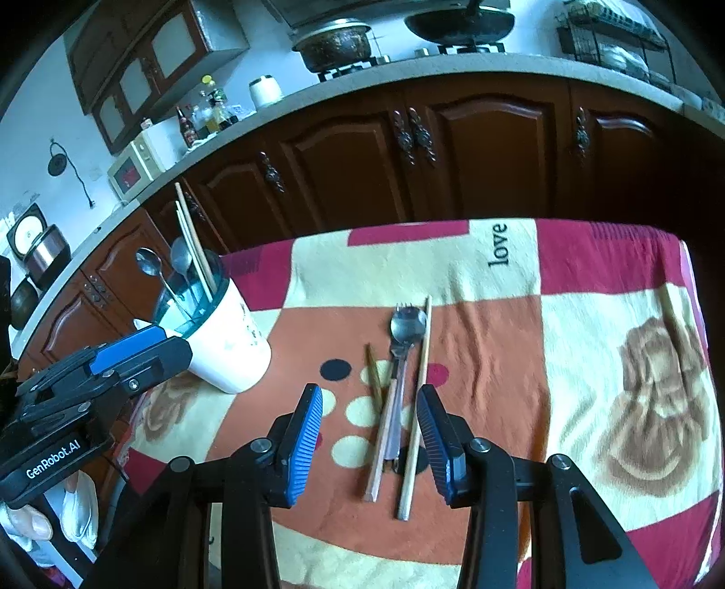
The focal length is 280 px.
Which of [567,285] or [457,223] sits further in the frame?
[457,223]

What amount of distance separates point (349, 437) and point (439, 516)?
111 millimetres

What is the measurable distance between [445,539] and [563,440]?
4.93 inches

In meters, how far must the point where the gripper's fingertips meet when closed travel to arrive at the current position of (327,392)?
0.166

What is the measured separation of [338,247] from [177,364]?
293 millimetres

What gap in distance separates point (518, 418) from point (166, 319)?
396 mm

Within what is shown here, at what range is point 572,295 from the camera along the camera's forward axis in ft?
0.823

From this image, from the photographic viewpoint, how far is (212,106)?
2.325 ft

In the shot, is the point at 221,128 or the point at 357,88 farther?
the point at 221,128

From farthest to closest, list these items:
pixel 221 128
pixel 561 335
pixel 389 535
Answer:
pixel 221 128, pixel 561 335, pixel 389 535

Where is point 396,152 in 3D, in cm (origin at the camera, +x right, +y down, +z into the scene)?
(7.9, -42.3, 60.5)

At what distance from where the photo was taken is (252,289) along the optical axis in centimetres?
43.5

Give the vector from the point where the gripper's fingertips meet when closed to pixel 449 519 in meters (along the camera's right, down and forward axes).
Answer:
(0.065, 0.117, 0.041)

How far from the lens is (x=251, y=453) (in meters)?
0.074

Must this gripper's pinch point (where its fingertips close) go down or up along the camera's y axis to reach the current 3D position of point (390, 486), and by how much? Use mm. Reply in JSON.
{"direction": "down", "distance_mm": 101}

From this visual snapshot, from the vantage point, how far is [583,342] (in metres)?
0.223

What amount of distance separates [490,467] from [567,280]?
285 millimetres

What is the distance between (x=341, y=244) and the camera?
1.238 feet

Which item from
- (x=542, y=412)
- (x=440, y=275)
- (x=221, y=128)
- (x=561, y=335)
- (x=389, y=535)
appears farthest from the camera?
(x=221, y=128)

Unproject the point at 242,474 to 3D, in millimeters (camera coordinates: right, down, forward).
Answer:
(-34, 43, 65)

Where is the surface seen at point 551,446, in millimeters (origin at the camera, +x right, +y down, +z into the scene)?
(153, 103, 175)

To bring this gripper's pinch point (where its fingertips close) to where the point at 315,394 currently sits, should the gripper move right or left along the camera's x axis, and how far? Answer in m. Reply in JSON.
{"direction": "left", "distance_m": 0.021}

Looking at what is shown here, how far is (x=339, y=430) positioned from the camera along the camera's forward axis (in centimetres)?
25.3

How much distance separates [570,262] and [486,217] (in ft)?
1.566

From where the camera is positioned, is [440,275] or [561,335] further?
[440,275]

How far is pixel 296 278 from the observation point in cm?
40.8

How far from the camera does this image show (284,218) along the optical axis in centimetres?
85.3
